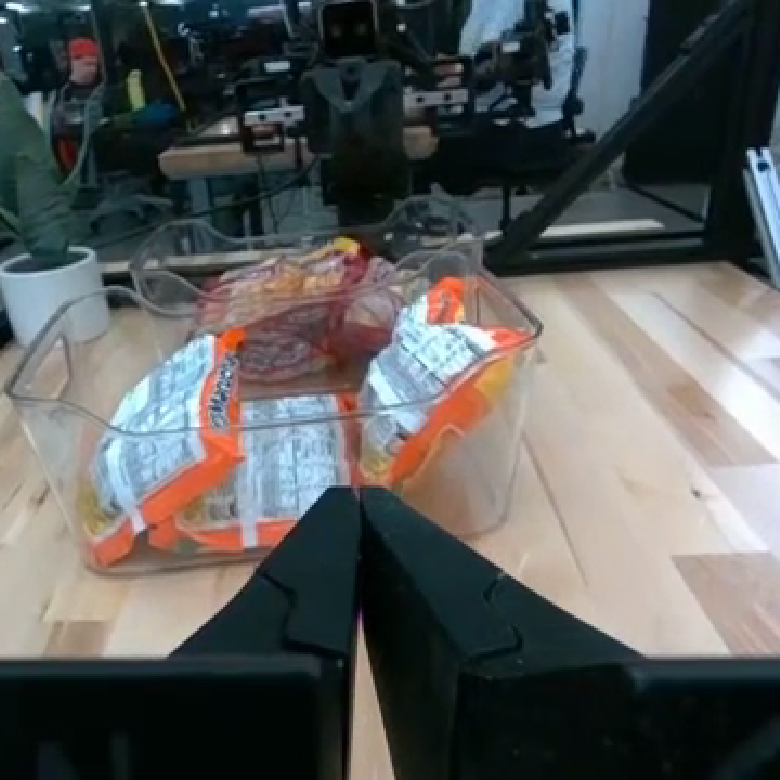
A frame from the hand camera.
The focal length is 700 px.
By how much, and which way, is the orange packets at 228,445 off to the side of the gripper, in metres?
Left 0.041 m
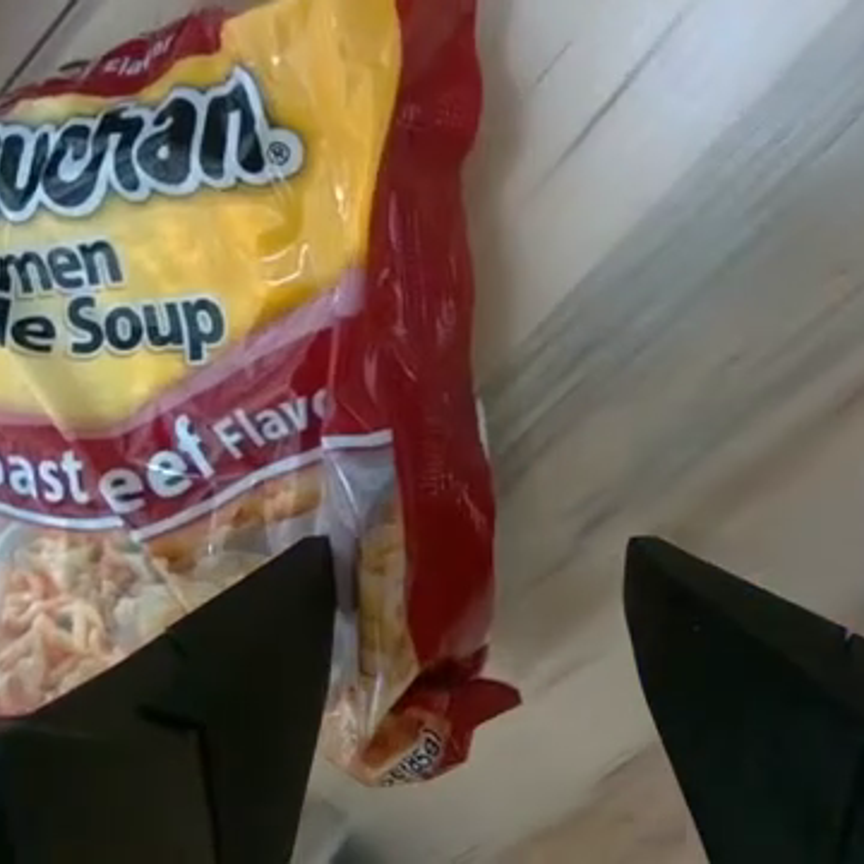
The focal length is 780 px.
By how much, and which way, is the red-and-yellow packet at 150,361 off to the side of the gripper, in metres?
Left 0.046 m
